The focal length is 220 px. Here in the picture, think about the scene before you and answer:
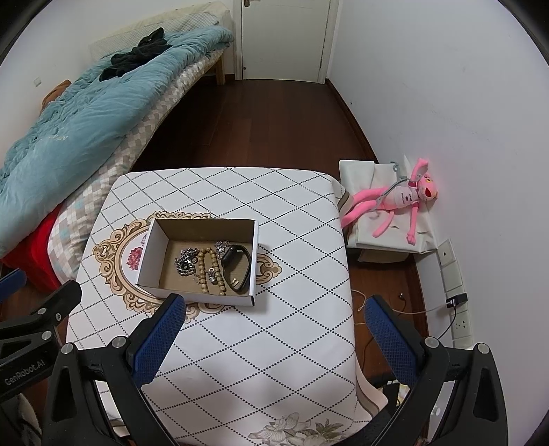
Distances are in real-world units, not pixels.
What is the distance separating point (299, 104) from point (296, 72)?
2.013ft

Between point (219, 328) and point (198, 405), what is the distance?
138 mm

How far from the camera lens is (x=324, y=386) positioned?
25.1cm

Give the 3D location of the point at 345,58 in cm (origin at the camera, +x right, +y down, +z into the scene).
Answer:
(57.7, -137.0, 133.1)

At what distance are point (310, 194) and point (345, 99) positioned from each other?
1.50 meters

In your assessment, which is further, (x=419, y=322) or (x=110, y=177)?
(x=419, y=322)

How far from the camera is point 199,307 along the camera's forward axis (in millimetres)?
314

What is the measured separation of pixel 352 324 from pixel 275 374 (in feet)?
0.48

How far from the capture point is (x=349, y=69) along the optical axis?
4.284ft

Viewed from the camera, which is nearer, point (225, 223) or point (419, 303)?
point (225, 223)

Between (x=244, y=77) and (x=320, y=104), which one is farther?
(x=244, y=77)

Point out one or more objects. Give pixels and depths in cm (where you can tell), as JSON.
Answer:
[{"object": "pink plush toy", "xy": [398, 203], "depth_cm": 71.1}, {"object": "door", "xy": [283, 35]}, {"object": "silver chain", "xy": [185, 264]}, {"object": "black band", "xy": [237, 269]}, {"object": "wooden bead string", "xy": [206, 269]}, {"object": "open white cardboard box", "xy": [149, 262], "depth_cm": 29.8}]

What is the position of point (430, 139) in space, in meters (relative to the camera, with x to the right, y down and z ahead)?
(0.601, -0.335, 0.630)

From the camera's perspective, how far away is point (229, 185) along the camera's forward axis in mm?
453

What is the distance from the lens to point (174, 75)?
80.3cm

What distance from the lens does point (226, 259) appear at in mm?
329

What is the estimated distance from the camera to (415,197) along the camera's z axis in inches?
26.23

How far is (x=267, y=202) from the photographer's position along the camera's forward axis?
434 millimetres
